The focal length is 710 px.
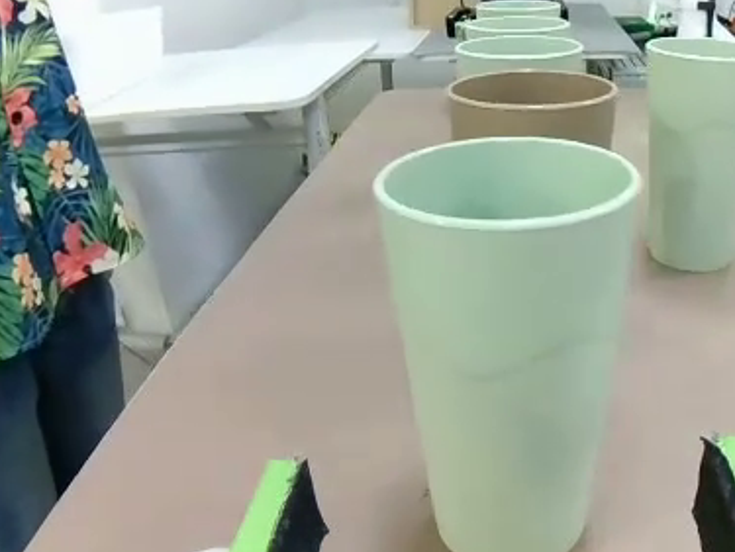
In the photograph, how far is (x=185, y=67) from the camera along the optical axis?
1559 mm

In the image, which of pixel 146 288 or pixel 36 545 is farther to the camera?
pixel 146 288

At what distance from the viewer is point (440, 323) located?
8.59 inches

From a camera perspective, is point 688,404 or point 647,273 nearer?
point 688,404

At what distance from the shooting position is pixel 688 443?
32.8cm

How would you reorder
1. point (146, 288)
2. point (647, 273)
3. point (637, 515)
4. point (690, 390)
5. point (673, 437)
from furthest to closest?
point (146, 288), point (647, 273), point (690, 390), point (673, 437), point (637, 515)

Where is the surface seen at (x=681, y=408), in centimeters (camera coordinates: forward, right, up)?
(35.3, 16.7, -7.3)

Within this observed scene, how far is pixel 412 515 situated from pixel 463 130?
0.601ft

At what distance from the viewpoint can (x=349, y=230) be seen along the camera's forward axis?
1.997 ft

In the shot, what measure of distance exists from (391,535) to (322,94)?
1134 millimetres

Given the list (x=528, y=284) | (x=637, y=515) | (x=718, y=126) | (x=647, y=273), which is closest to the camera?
(x=528, y=284)

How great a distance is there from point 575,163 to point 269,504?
0.603ft

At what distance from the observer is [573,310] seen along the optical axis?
0.208 metres

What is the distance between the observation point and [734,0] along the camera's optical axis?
8.881 ft

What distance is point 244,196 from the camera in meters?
2.823

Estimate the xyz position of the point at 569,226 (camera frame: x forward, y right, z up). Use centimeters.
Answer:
(19.3, 5.6, 1.4)

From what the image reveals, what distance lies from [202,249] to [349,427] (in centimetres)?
221.1

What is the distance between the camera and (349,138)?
85.6 cm

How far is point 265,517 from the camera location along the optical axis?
114mm

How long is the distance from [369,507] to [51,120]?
0.521 metres

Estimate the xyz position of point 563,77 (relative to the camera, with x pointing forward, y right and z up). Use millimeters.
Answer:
(374, 108, 111)

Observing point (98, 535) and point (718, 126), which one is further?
point (718, 126)

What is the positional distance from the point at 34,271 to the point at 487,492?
51.8 centimetres
